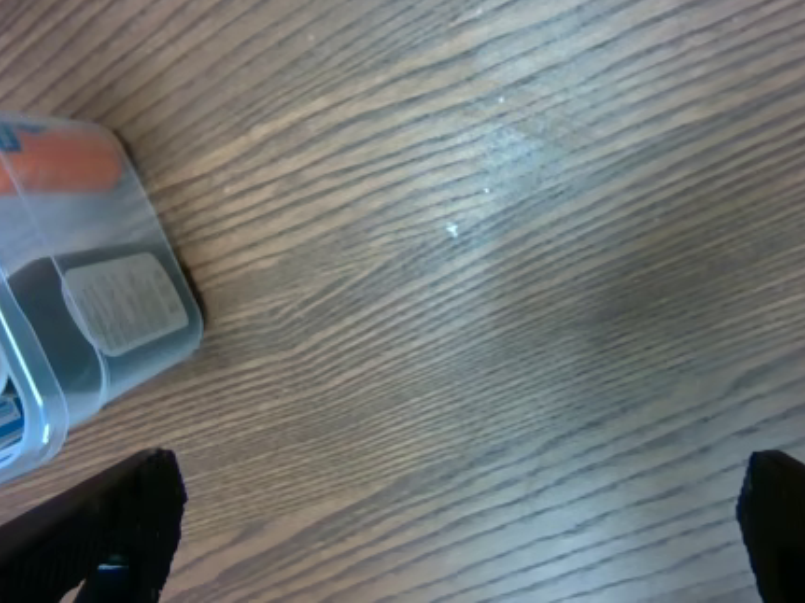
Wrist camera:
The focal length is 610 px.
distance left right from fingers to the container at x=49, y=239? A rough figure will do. left by 14 cm
